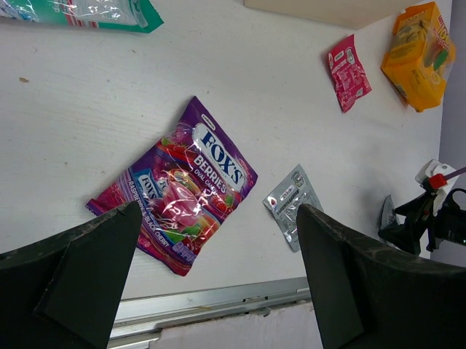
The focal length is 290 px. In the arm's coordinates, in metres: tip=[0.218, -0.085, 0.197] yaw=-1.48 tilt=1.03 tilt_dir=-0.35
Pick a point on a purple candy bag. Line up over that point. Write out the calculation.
Purple candy bag: at (178, 189)
Where the gripper would land: (130, 194)
Error right in the picture ≈ 0.048 m
Error up in the picture ≈ 0.004 m
Picture right, in the arm's axes = (cos(yaw), sin(yaw)) = (cos(-1.48), sin(-1.48)) = (0.091, -0.996)
Picture up, in the arm's axes = (-sin(yaw), cos(yaw)) = (0.996, 0.091)
Move = error right · picture right + error up · picture up = 0.048 · (0.091, -0.996) + 0.004 · (0.996, 0.091) = (0.008, -0.047) m
New position = tip + move = (0.218, -0.085) + (0.008, -0.047) = (0.226, -0.132) m
Length of the move = √(0.008² + (-0.047)²) = 0.048 m
Lined up already (within 0.02 m)? 0.048 ≥ 0.02, so no
